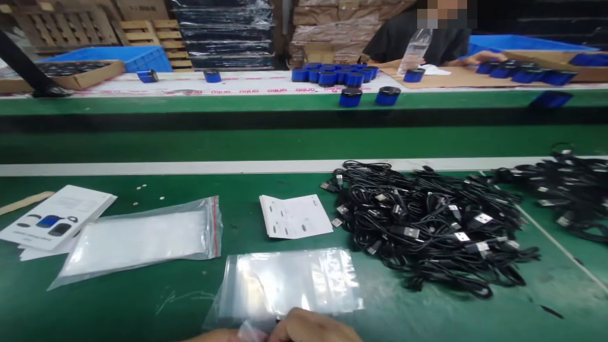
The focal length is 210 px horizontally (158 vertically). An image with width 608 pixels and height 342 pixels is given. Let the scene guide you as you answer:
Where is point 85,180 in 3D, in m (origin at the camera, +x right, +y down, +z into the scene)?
(-0.399, 0.024, 0.356)

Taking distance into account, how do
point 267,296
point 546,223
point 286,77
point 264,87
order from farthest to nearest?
point 286,77, point 264,87, point 546,223, point 267,296

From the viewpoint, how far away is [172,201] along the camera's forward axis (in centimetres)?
33.5

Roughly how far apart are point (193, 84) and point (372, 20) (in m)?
2.926

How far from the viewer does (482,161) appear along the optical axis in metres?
0.436

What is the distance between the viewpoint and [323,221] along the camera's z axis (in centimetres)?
32.1

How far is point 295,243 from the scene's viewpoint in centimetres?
29.6

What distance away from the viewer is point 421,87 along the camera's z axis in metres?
0.748

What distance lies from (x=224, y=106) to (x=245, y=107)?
6.5cm

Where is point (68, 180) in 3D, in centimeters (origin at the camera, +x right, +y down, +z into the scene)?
(-43.4, 2.5, 35.5)

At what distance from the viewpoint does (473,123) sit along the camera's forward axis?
0.689 m

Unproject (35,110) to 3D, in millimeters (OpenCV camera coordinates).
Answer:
(-823, -241, 556)

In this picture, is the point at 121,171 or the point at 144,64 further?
the point at 144,64

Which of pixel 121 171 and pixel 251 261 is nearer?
pixel 251 261

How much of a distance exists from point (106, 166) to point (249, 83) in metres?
0.586

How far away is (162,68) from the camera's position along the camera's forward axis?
4.058 feet

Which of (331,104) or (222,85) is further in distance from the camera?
(222,85)

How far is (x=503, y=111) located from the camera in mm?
682

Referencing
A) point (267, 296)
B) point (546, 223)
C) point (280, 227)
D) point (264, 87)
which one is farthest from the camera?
point (264, 87)

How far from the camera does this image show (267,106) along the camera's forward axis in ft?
2.055

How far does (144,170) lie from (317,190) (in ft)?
1.065

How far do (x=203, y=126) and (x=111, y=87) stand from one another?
0.457 metres

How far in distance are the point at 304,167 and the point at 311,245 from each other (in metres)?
0.176
